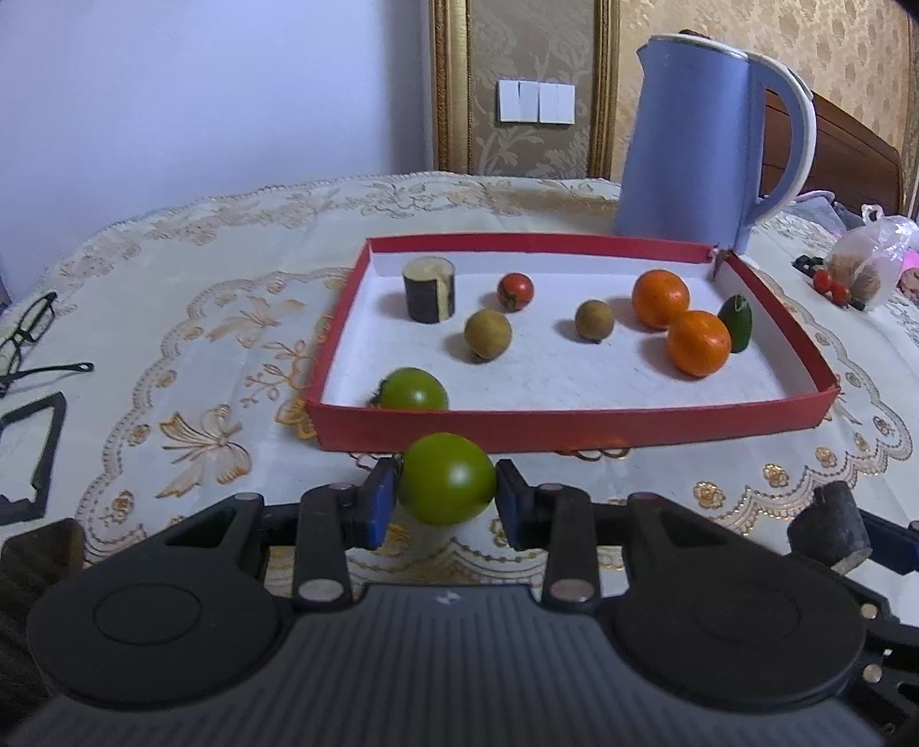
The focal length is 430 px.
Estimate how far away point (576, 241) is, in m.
0.331
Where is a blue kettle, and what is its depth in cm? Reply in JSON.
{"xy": [694, 162], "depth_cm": 31.5}
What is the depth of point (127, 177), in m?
0.700
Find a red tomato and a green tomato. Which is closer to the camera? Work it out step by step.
Red tomato: pixel (515, 289), depth: about 28.6 cm
Green tomato: pixel (448, 481), depth: about 13.1 cm
Compare the depths: 13.1 < 28.6
Answer: green tomato
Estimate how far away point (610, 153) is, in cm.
84.7
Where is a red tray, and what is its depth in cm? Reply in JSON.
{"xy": [560, 392], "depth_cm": 23.9}
